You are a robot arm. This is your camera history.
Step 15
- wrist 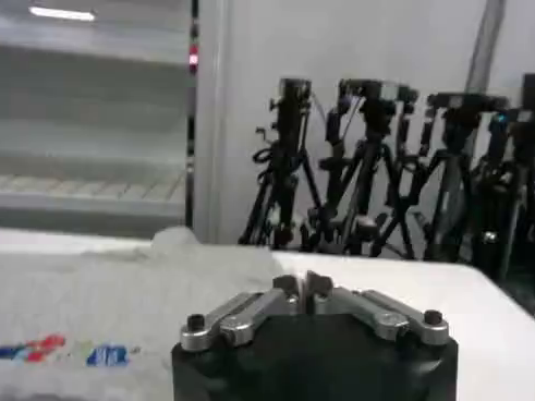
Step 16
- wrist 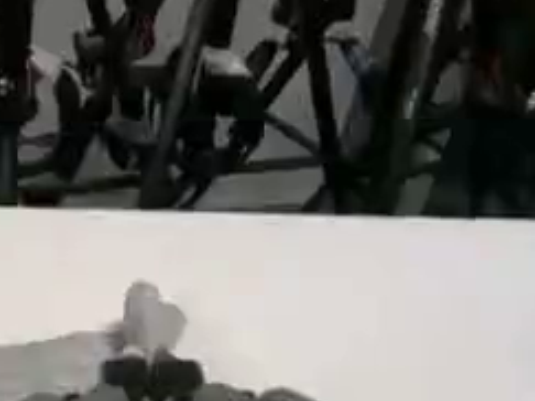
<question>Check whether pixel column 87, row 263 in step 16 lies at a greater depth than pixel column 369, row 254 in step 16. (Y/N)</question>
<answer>N.</answer>
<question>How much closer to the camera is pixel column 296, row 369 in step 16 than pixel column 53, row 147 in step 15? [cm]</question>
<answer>101.6 centimeters.</answer>
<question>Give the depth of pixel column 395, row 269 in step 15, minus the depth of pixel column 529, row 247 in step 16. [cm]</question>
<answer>19.2 centimeters.</answer>
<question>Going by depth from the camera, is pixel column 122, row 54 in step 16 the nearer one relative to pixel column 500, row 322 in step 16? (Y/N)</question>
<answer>N.</answer>
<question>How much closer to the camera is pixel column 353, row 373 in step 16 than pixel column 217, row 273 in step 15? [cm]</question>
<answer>23.9 centimeters.</answer>
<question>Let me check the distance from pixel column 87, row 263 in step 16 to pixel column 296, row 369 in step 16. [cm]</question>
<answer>8.3 centimeters.</answer>
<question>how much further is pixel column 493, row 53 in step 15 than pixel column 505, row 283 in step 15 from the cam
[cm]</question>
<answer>33.4 centimeters.</answer>
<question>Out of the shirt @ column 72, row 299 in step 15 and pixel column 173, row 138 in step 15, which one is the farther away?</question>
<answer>Pixel column 173, row 138 in step 15.</answer>
